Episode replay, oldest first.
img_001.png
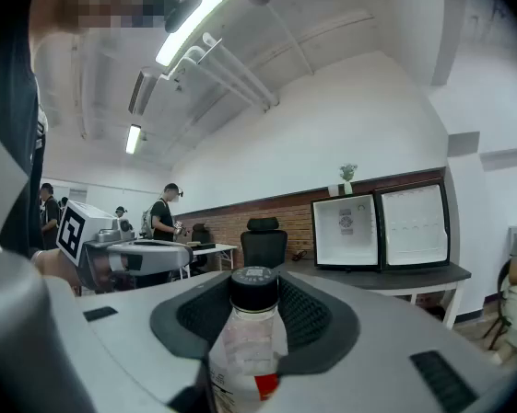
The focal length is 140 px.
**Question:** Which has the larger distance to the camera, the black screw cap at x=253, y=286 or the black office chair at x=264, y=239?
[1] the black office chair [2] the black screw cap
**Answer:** 1

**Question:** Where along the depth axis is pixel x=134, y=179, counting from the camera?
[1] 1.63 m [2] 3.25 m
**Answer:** 2

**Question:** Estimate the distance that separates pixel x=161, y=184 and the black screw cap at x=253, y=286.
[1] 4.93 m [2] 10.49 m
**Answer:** 1

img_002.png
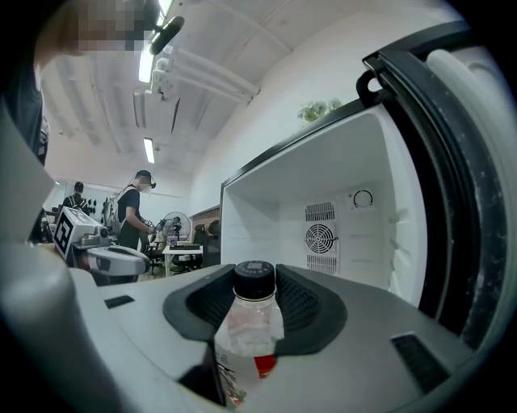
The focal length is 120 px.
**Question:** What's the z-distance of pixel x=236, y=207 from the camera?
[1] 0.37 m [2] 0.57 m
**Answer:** 1

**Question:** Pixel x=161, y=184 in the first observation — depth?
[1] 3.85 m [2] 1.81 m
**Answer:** 1

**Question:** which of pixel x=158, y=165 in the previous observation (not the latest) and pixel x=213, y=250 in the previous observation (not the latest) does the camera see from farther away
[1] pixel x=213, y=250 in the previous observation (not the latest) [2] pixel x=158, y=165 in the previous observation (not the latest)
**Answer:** 2

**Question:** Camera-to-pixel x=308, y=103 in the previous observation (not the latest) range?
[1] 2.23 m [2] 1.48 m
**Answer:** 2

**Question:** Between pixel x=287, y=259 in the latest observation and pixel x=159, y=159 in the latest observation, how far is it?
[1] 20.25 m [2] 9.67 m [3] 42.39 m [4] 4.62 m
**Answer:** 4

